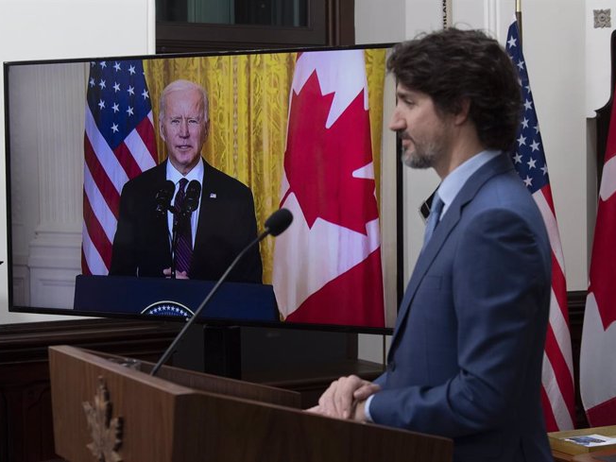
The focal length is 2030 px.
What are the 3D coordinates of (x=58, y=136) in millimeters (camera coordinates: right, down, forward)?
(-989, -374, 8012)

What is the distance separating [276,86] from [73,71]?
3.27 feet

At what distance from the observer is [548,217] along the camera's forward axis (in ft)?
29.4

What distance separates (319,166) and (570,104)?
3.47 meters

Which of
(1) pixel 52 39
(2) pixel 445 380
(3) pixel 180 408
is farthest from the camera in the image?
(1) pixel 52 39

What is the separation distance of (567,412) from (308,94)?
7.76 feet

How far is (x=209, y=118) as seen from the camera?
7.55m

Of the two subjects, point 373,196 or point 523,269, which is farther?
point 373,196

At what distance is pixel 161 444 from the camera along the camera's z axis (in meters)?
3.17

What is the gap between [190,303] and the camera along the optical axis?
7.49 m

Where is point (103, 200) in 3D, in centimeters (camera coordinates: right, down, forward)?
(-79, -12, 786)

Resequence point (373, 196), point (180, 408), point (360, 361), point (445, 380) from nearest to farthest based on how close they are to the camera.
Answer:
point (180, 408), point (445, 380), point (373, 196), point (360, 361)

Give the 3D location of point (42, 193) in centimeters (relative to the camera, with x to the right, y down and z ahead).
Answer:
(-105, -15, 802)

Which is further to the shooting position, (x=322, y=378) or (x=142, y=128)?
(x=322, y=378)

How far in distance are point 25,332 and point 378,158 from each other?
217 centimetres

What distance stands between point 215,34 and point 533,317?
6679 millimetres

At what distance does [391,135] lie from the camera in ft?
23.1

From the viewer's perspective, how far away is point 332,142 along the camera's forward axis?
716cm

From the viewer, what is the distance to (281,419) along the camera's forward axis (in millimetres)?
3305

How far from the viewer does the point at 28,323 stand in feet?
28.2

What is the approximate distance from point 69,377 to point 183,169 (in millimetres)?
3677

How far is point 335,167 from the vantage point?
716 centimetres

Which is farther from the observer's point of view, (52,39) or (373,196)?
(52,39)
